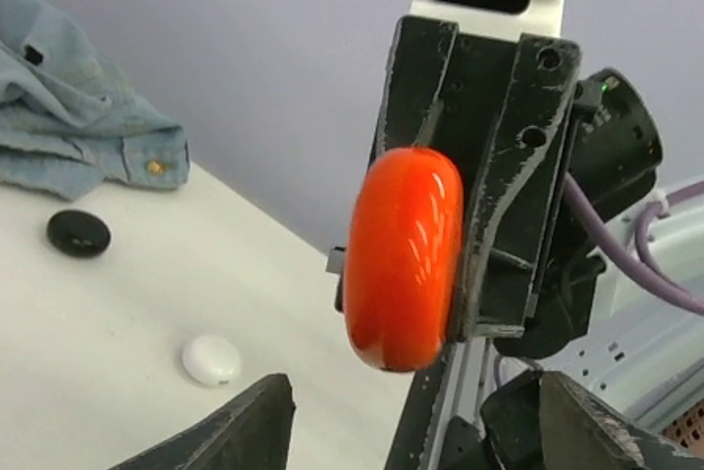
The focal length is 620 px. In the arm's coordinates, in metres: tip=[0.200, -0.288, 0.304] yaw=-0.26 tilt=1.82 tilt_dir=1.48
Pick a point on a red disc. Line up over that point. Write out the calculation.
Red disc: at (404, 244)
Spot straight below the gripper: (413, 384)
Error right in the picture ≈ -0.024 m
Error up in the picture ≈ -0.010 m (as if seen from straight overhead; perspective puts the point's pixel above the landing spot)
Picture right, in the arm's axes = (cos(yaw), sin(yaw)) = (cos(-0.26), sin(-0.26)) = (0.966, -0.257)
Picture up, in the arm's axes = (-sin(yaw), cos(yaw)) = (0.257, 0.966)
Move = error right · picture right + error up · picture up = -0.024 · (0.966, -0.257) + (-0.010) · (0.257, 0.966) = (-0.026, -0.003) m
Target = tip + move = (0.200, -0.288) + (-0.026, -0.003) = (0.174, -0.291) m
Distance to move = √((-0.026)² + (-0.003)²) = 0.026 m
Already lined up (within 0.02 m)? 0.026 ≥ 0.02, so no
